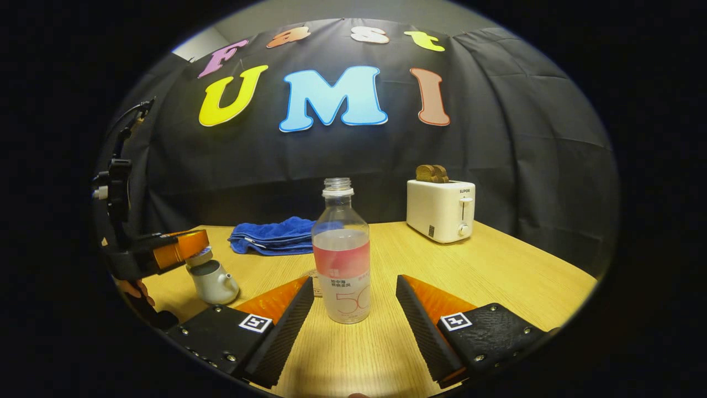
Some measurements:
wooden table visible	Yep
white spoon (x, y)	No white spoon in this image
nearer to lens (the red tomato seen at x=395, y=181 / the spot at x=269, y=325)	No red tomato visible
